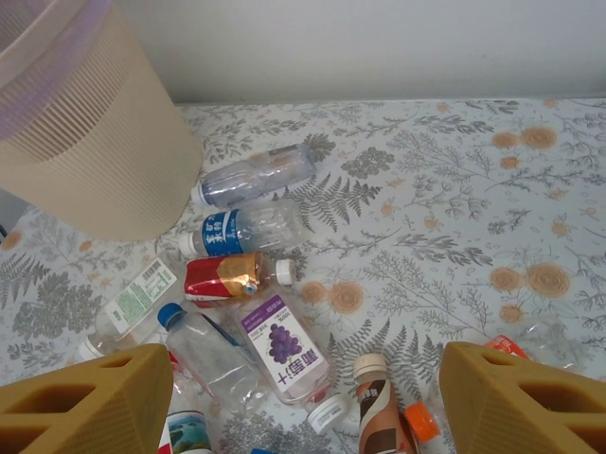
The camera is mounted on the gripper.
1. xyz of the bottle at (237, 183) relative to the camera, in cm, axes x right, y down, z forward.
(-9.3, -5.9, 52.2)
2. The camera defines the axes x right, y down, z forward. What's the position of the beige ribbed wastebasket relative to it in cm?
(-23.5, -8.7, 42.7)
